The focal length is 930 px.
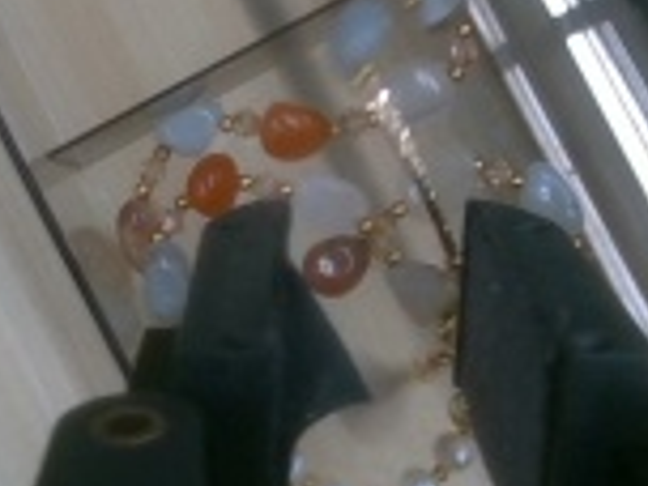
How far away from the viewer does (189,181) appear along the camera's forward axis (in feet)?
0.419

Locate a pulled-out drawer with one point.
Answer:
[91, 159]

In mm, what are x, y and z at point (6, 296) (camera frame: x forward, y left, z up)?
(197, 68, -11)

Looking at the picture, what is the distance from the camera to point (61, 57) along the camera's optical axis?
0.648ft

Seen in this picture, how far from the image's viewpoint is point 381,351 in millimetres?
117

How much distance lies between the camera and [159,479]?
64 millimetres

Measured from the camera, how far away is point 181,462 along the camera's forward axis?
0.066 m

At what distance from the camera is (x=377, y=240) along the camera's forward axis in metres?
0.129

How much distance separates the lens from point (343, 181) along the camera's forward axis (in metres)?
0.130

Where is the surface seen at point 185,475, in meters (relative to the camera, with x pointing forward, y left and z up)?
(0.065, 0.010, -0.016)

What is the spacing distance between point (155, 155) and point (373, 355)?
0.040 metres

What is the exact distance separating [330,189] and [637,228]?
4.6 centimetres

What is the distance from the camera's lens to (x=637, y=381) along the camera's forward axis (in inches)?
2.88

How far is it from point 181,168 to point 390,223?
0.098 ft
